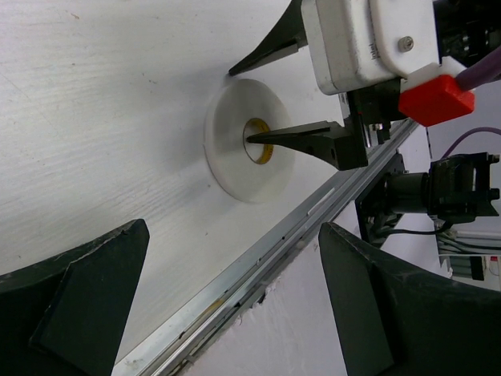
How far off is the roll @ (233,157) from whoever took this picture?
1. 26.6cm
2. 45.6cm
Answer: 1. 26.6cm
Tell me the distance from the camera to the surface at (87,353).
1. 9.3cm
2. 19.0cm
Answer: 1. 9.3cm
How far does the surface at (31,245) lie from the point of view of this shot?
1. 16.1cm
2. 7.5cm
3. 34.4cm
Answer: 1. 16.1cm
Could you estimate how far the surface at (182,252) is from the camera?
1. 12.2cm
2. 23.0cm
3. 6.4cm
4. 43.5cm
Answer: 2. 23.0cm
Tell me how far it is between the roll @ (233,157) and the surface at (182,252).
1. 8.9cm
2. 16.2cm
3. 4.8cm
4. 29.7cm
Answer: 1. 8.9cm
